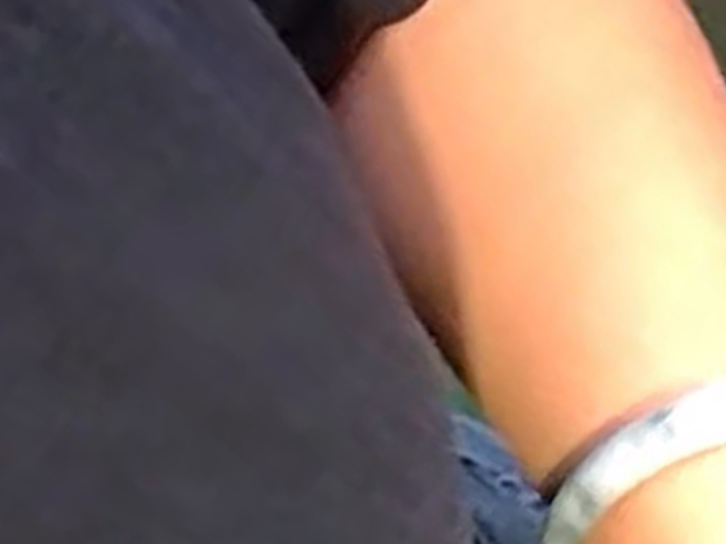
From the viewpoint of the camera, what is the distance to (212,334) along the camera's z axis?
0.193 meters

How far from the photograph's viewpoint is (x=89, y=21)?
192 mm

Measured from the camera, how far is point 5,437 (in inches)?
6.86

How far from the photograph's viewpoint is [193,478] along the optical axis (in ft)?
0.612

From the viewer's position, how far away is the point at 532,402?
28.1 cm

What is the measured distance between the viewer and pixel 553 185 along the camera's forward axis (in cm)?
27.7

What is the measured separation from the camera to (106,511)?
0.180 m
